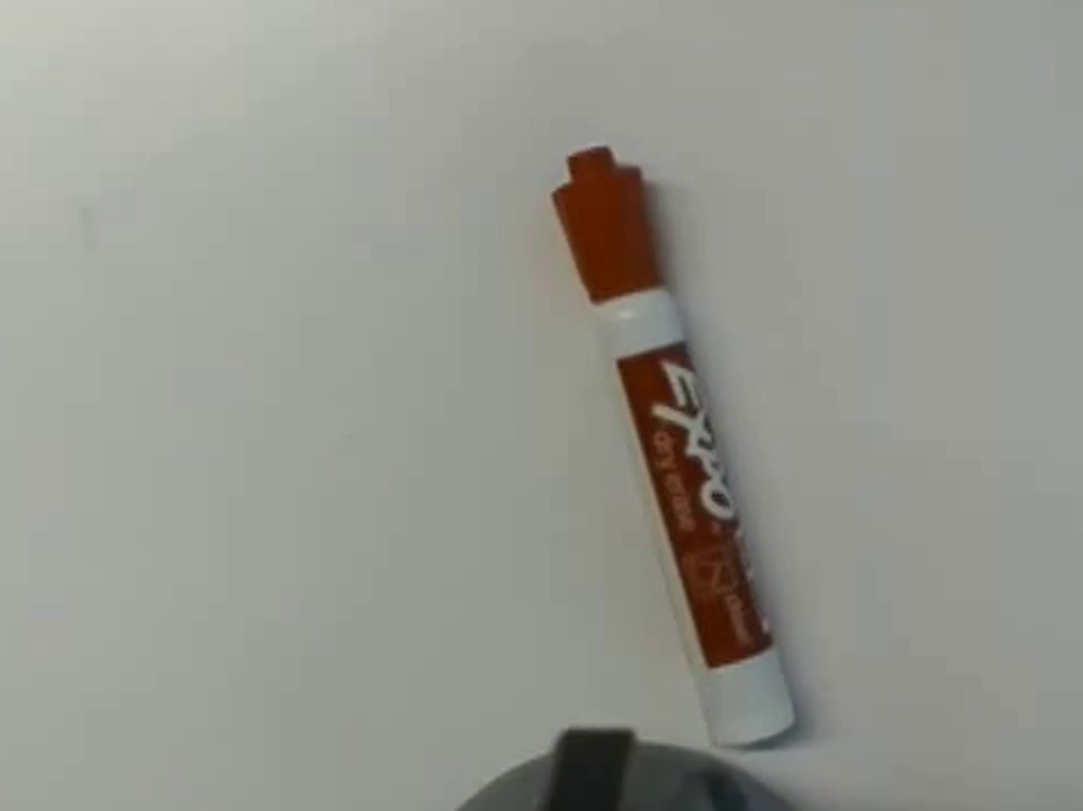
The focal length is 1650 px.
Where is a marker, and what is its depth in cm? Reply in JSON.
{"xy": [686, 470], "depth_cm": 33.8}
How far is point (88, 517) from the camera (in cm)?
33.9
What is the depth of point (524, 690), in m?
0.350
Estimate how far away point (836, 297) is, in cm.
33.9
